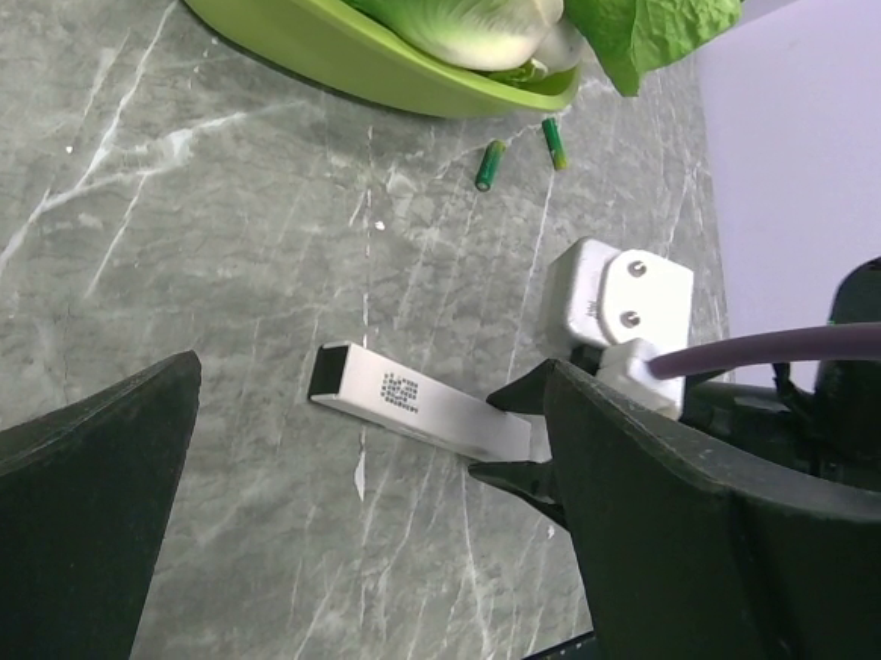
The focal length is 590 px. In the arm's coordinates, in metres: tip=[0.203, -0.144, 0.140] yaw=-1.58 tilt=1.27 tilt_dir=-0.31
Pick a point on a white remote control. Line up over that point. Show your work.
White remote control: pixel (406, 394)
Where the gripper would land: (153, 401)
Gap right in the image ~ 0.117 m
Gap up in the image ~ 0.012 m
Image right, in the arm's axes = (cos(yaw), sin(yaw)) = (cos(-1.58), sin(-1.58)) = (-0.009, -1.000)
Image up, in the arm's axes = (-sin(yaw), cos(yaw)) = (1.000, -0.009)
Move = gap right * image right + gap up * image up = 0.117 * (-0.009, -1.000) + 0.012 * (1.000, -0.009) = (0.011, -0.117) m
New position = tip + move = (0.203, -0.144) + (0.011, -0.117) = (0.214, -0.261) m
Distance to move = sqrt(0.011**2 + (-0.117)**2) = 0.118 m
Lined up to begin with (within 0.02 m)? 0.118 >= 0.02, so no
